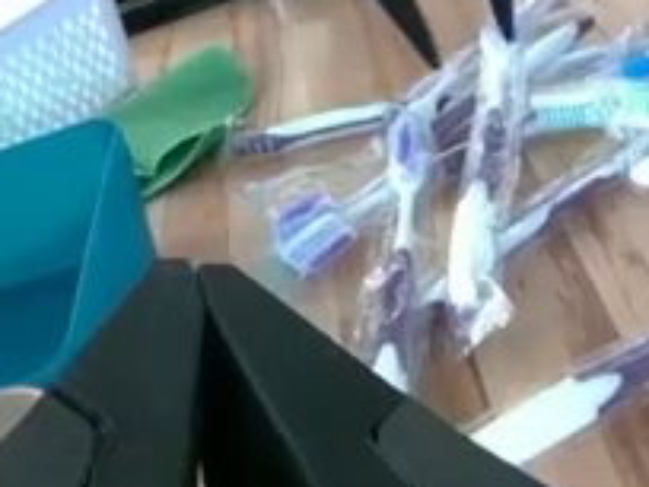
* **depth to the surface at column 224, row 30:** 71cm
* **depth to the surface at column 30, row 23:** 59cm
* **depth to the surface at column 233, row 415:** 9cm
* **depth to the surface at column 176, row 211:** 51cm
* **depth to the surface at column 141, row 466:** 6cm
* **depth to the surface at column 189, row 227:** 50cm
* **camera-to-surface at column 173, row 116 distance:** 58cm
